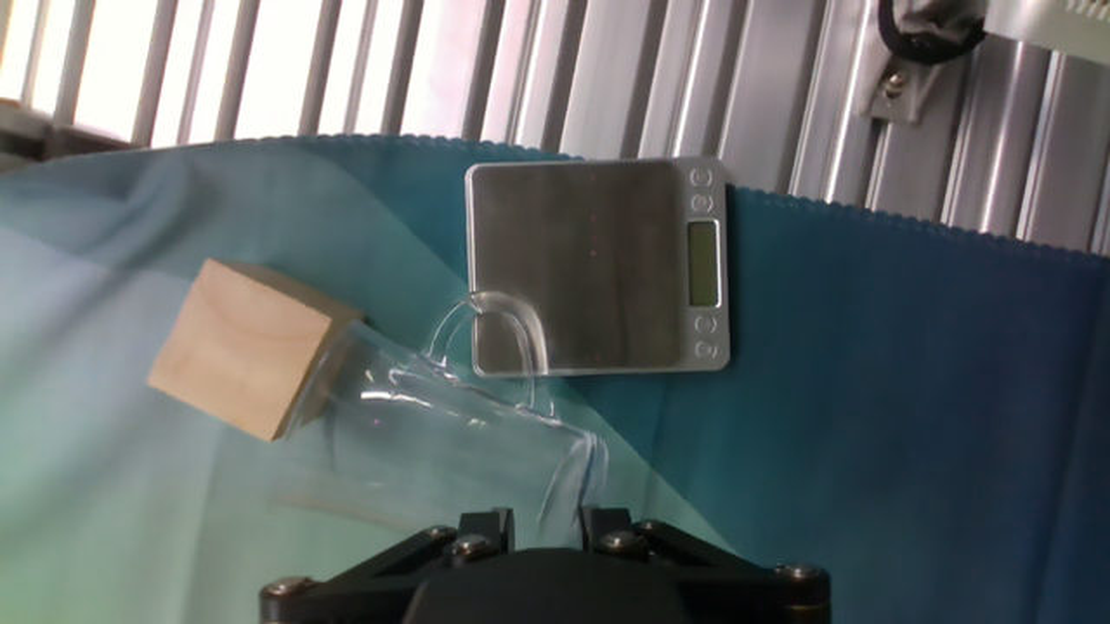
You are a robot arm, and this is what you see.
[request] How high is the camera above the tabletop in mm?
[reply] 395mm
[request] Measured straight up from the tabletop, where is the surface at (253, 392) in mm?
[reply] 59mm
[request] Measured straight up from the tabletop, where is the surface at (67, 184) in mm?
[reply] 19mm
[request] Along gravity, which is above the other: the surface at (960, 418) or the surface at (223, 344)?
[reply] the surface at (223, 344)
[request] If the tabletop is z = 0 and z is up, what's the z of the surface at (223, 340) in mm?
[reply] 58mm
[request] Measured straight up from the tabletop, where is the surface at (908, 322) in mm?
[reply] 0mm
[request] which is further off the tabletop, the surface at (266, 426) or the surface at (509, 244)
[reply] the surface at (266, 426)
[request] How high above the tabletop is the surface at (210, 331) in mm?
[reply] 58mm
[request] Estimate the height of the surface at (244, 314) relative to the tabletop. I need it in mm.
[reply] 59mm
